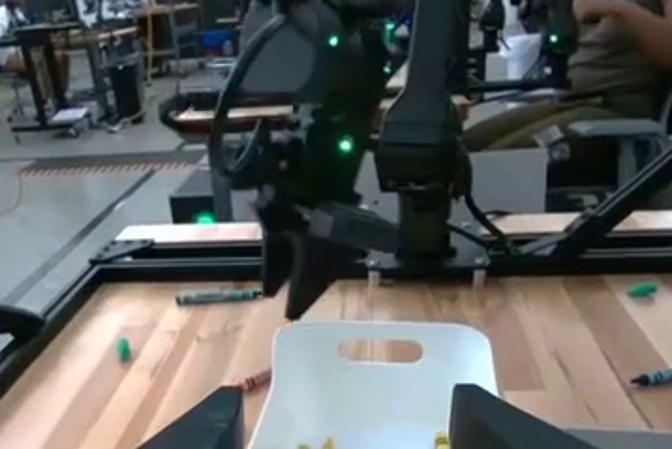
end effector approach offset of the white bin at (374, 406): 28.2 cm
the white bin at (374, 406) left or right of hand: Right
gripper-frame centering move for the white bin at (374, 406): Right: 4.3 cm, down: 15.3 cm
